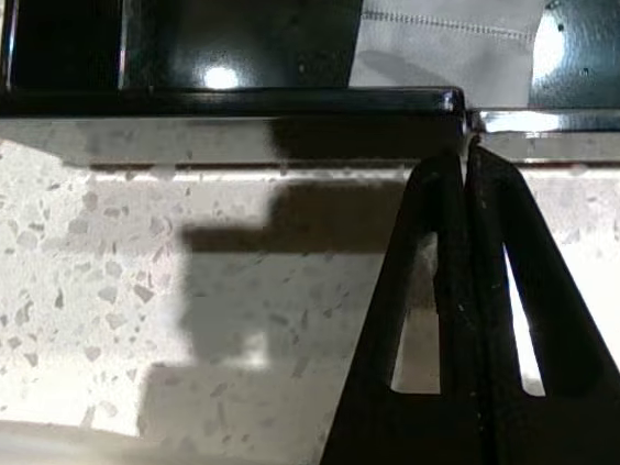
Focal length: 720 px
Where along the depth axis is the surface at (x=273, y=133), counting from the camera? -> Around 13.4 centimeters.
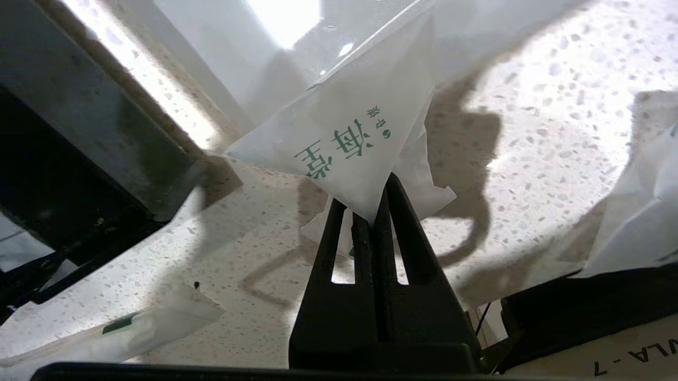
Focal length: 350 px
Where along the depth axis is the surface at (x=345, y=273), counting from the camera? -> Around 19.7 centimeters.
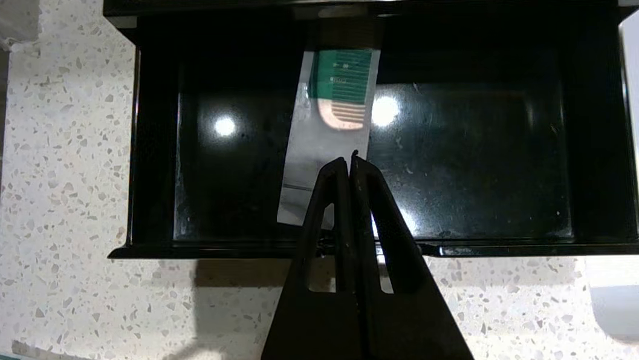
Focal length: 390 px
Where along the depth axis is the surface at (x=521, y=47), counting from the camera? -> Around 20.5 centimeters.
